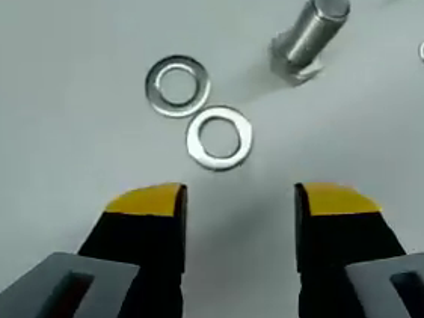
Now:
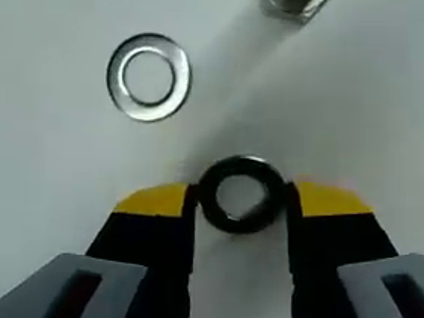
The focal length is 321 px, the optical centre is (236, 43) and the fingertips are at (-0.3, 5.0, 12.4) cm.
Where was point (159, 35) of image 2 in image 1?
[193, 60]
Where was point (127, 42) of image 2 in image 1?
[169, 58]
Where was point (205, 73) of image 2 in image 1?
[221, 96]
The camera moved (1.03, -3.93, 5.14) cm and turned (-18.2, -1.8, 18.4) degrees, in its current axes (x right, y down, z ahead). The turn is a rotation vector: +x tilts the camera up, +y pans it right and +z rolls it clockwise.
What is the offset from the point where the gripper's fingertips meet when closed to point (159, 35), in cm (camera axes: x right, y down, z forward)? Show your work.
In image 1: (193, 60)
Lens distortion: small
Corrected for the turn = (193, 60) rotated by (18.2, 1.8, -18.4) degrees = (193, -30)
Disparity in y = -30 - 35 = -65 px
Pixels from centre = -30 - 43 = -73 px
Depth = (focal length * move down - pixels from centre * move ahead) / disparity = (321 * (-3.93) - (-73) * 5.14) / (-65) = (-1261.53 - (-375.22)) / (-65) = -886.31 / (-65) = 13.6 cm
Right of the camera = (x - centre x) * depth / focal length = (159 - 236) * 13.6 / 321 = -3.3 cm
Down from the camera = (y - centre y) * depth / focal length = (35 - 43) * 13.6 / 321 = -0.3 cm
Offset = (right, down, depth) - fingertips = (-3.3, -0.3, 13.6) - (-0.3, 5.0, 12.4) = (-3.0, -5.3, 1.2) cm
If I closed now, would that point be between the fingertips? no
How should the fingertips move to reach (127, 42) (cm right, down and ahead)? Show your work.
In image 1: (169, 58)
Lens distortion: small
Corrected for the turn = (169, 58) rotated by (18.2, 1.8, -18.4) degrees = (170, -24)
Disparity in y = -24 - 42 = -66 px
Pixels from centre = -24 - 43 = -67 px
Depth = (focal length * move down - pixels from centre * move ahead) / disparity = (321 * (-3.93) - (-67) * 5.14) / (-66) = (-1261.53 - (-344.38)) / (-66) = -917.15 / (-66) = 13.9 cm
Right of the camera: about -4.9 cm
Down from the camera: about 0.0 cm
Offset = (right, down, depth) - fingertips = (-4.9, 0.0, 13.9) - (-0.3, 5.0, 12.4) = (-4.6, -5.0, 1.5) cm
If I closed now, would that point be between the fingertips? no
